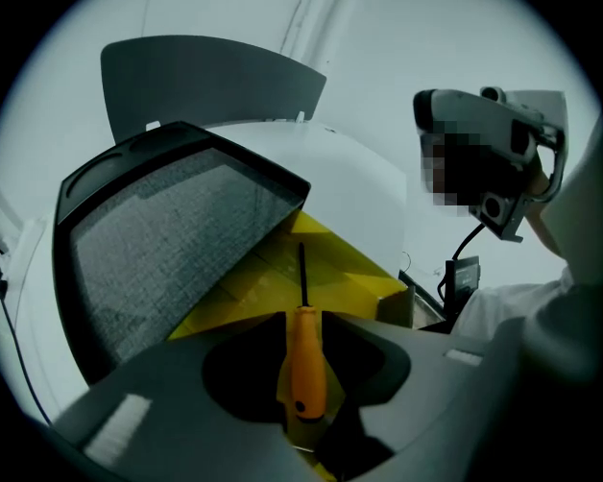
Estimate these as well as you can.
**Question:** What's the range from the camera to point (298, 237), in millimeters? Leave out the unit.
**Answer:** 175

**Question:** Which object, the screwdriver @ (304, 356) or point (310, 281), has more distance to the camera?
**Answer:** point (310, 281)

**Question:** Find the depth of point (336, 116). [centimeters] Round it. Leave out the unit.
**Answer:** 68

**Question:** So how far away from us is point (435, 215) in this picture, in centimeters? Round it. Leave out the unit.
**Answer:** 69

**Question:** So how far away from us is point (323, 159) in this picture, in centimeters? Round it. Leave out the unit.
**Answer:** 36

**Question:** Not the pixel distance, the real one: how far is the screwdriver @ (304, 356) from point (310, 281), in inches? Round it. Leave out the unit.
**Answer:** 3

